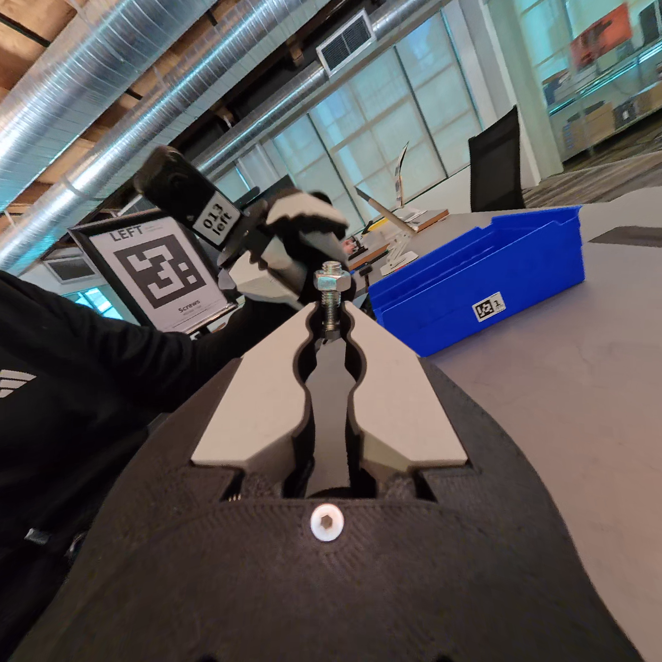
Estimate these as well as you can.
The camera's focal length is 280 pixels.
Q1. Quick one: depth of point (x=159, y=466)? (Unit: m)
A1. around 0.06 m

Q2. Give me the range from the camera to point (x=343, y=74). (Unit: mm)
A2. around 4058 mm

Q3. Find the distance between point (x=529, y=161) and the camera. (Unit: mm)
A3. around 4066 mm

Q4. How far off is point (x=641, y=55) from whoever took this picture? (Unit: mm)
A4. around 3337 mm

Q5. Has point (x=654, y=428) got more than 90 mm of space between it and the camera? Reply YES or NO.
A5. YES

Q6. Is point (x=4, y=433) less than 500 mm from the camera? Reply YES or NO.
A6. YES

